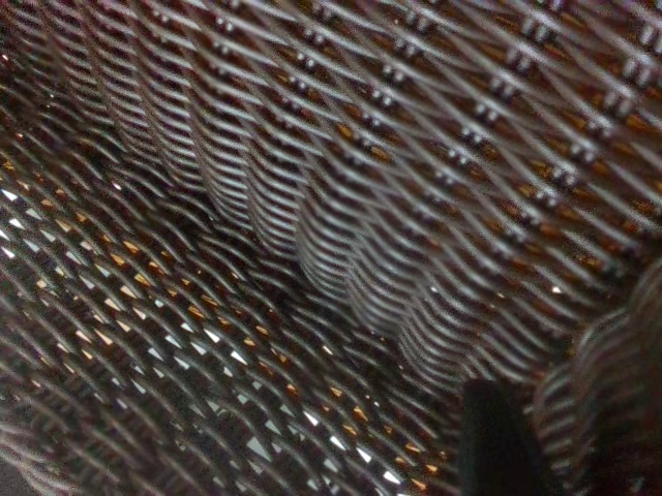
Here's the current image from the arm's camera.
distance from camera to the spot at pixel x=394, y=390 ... 18.8 centimetres
